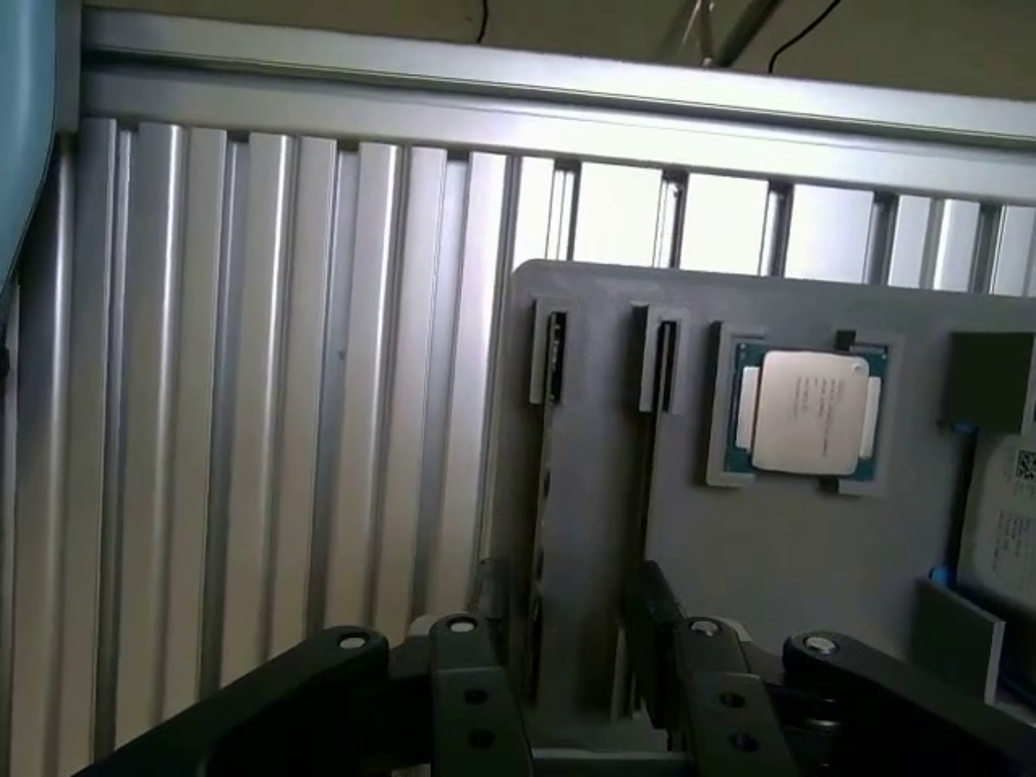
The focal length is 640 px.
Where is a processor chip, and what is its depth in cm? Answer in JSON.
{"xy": [811, 405], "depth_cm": 22.0}
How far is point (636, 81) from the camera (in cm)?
23.0
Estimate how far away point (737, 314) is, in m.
0.230
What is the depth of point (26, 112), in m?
0.187
